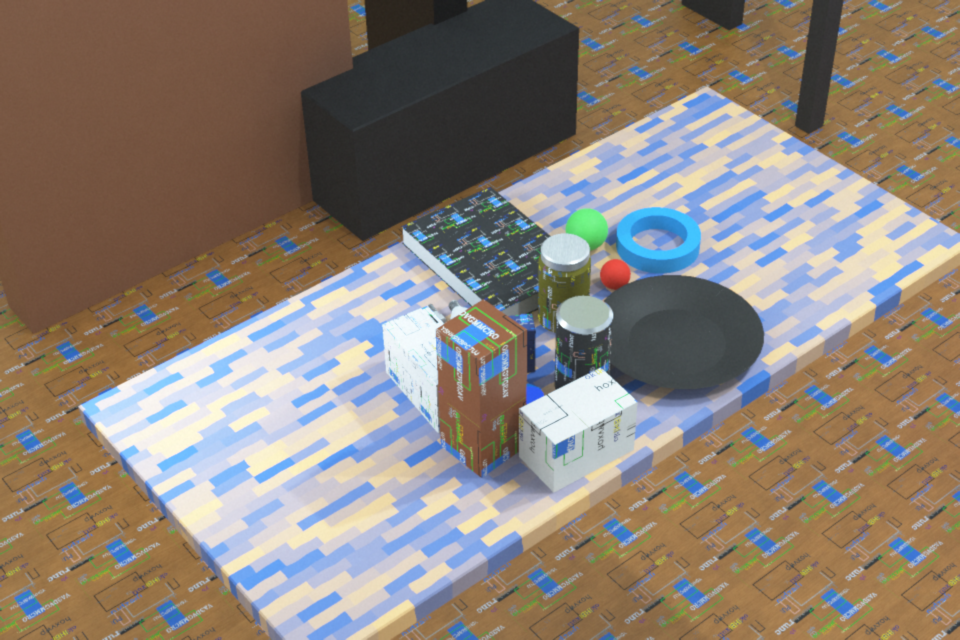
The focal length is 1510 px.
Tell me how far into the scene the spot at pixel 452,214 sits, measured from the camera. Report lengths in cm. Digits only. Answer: 205
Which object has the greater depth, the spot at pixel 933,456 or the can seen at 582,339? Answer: spot at pixel 933,456
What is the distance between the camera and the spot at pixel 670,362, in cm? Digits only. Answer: 186
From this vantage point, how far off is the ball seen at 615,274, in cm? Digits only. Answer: 194
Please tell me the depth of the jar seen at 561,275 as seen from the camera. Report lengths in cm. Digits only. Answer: 184
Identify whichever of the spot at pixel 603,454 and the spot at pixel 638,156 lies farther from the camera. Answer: spot at pixel 638,156
